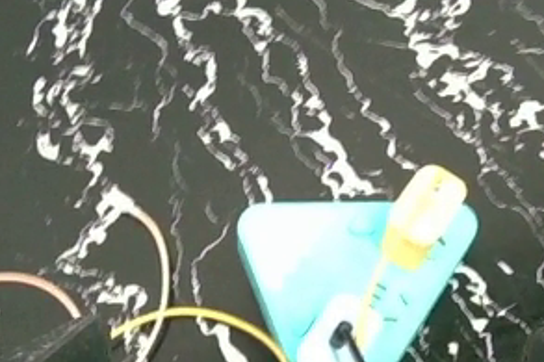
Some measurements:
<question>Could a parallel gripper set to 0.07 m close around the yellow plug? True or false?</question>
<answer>true</answer>
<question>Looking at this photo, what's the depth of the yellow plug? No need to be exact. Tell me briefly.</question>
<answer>Roughly 0.36 m.</answer>
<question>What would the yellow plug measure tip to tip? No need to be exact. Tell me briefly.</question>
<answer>close to 0.06 m</answer>
